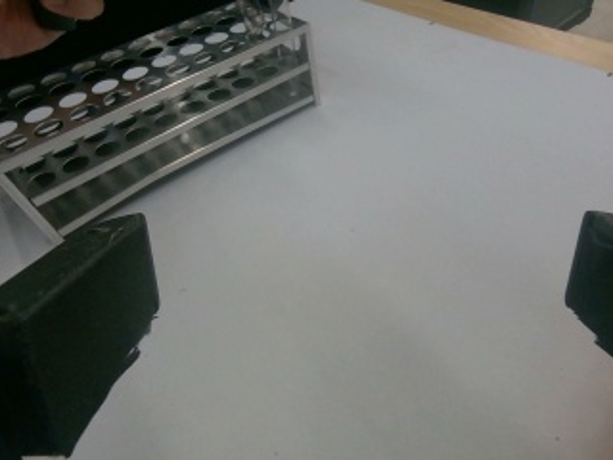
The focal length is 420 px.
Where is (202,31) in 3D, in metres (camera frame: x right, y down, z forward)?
(-0.088, -0.168, 0.357)

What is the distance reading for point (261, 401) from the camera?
0.207m

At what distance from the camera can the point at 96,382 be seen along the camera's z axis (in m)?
0.070

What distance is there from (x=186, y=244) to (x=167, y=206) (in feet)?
0.155

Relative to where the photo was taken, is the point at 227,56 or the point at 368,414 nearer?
the point at 368,414

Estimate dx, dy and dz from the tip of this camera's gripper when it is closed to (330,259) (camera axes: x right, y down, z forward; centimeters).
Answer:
(0.0, 1.2, 14.9)

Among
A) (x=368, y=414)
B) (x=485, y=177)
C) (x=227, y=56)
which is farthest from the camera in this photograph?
(x=227, y=56)

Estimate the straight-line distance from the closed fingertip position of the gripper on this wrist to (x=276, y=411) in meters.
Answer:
0.126

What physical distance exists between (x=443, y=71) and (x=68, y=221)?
34.5cm

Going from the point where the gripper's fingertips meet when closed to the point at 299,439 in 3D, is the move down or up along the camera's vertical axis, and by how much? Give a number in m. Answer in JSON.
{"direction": "down", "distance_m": 0.090}

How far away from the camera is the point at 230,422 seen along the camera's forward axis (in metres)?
0.203

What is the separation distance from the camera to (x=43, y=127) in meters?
0.283

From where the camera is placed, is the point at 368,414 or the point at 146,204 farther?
the point at 146,204

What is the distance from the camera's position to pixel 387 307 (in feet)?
0.757

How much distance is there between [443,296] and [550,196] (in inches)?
4.33

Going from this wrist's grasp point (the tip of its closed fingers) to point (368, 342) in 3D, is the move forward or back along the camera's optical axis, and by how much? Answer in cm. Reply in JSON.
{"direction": "forward", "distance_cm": 10.7}

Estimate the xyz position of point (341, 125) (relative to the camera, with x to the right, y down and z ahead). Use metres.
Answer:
(0.031, -0.089, 0.356)

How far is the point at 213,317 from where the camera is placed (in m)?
0.245

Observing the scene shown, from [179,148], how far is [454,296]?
9.16 inches

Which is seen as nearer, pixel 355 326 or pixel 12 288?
pixel 12 288

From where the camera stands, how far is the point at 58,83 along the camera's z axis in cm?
32.4

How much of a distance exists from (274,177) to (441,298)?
0.515 ft

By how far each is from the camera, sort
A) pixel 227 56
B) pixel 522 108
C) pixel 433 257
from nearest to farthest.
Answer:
pixel 433 257 → pixel 227 56 → pixel 522 108

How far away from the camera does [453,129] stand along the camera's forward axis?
0.330m

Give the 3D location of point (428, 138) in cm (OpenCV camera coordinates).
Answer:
(9.7, -7.3, 32.7)

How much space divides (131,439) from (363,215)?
182 millimetres

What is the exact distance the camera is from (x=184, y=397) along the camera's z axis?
21.5 centimetres
